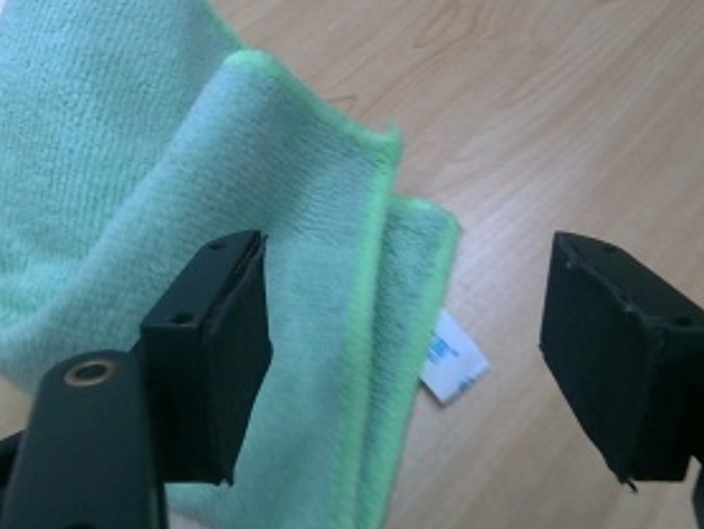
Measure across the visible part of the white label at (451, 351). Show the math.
True size ≈ 2.0 cm
Endpoints: (420, 377), (470, 337)
Apparent size = √((470 - 420)² + (377 - 337)²) = 64 px
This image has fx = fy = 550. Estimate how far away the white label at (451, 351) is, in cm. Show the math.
Distance from the camera = focal length × true size / apparent size = 550 × 2.0 / 64 = 17.2 cm
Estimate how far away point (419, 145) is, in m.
0.21
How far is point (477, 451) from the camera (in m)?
0.16
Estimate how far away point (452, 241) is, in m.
0.19
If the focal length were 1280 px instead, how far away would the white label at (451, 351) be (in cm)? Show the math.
Distance from the camera = focal length × true size / apparent size = 1280 × 2.0 / 64 = 40.0 cm
